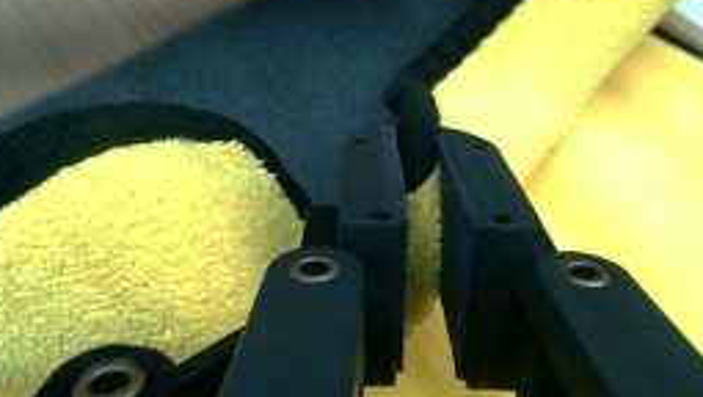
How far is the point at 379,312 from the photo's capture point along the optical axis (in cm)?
8.5

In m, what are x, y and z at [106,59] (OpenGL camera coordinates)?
(-0.084, 0.048, -0.203)

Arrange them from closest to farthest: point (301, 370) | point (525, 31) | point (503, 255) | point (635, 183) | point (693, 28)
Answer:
1. point (301, 370)
2. point (503, 255)
3. point (525, 31)
4. point (635, 183)
5. point (693, 28)

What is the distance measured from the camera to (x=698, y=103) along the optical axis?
0.223m

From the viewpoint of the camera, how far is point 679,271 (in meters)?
0.180

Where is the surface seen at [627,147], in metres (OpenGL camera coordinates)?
(0.097, 0.018, -0.206)

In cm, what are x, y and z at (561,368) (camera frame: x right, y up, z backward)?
(2.3, -1.8, -6.6)

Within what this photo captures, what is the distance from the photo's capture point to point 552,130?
6.41 inches

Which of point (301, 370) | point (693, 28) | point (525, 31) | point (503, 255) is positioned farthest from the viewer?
point (693, 28)

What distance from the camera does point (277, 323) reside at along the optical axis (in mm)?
65

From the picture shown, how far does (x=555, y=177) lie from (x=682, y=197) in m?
0.043

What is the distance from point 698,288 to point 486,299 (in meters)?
0.129

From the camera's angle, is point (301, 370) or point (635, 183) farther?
point (635, 183)

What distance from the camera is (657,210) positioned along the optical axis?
19.2 centimetres

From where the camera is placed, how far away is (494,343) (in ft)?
0.277

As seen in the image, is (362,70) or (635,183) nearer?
(362,70)

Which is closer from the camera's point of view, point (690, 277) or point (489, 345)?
point (489, 345)

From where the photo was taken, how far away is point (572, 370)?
6.3 centimetres

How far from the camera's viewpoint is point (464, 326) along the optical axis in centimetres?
8.5

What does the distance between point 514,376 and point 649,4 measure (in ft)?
0.472

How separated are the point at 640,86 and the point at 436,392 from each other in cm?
14.7
